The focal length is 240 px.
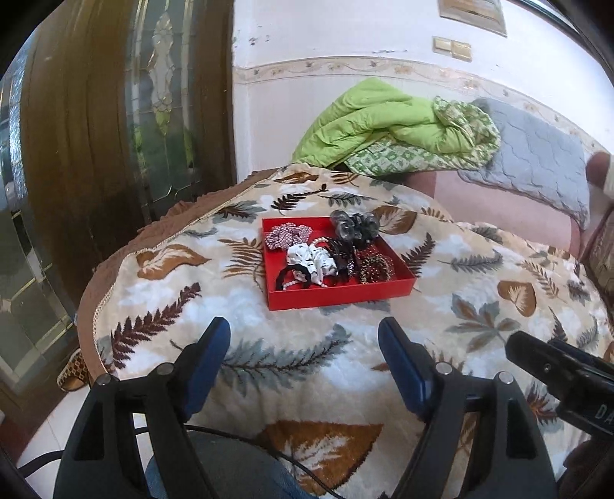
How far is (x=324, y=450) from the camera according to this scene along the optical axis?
0.176 metres

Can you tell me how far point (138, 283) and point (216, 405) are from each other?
0.860 feet

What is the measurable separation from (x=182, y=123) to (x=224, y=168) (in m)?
0.364

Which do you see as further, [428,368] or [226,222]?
[226,222]

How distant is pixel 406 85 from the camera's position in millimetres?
711

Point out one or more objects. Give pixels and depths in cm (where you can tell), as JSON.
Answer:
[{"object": "green quilt", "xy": [383, 123], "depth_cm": 66.5}, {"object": "white scrunchie", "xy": [312, 263], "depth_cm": 36.9}, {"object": "leaf-patterned blanket", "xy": [291, 357], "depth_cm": 25.4}, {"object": "red checked scrunchie", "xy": [286, 235], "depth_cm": 45.1}, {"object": "grey pillow", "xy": [537, 153]}, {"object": "red tray", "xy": [337, 297], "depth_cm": 33.6}]

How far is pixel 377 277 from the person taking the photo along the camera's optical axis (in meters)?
0.371

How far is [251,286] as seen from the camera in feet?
1.144

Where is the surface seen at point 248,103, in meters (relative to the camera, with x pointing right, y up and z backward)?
(-0.299, 0.818, -1.026)

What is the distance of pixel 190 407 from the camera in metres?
0.062

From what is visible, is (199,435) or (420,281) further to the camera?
(420,281)

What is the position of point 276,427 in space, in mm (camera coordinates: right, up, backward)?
(-29, -169, -192)

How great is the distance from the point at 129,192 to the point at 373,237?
83.4 cm

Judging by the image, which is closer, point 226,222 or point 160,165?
point 226,222

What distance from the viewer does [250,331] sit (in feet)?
0.897

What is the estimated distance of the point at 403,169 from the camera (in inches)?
26.87

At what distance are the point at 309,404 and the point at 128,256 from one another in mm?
426

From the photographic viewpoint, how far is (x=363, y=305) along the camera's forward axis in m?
0.345
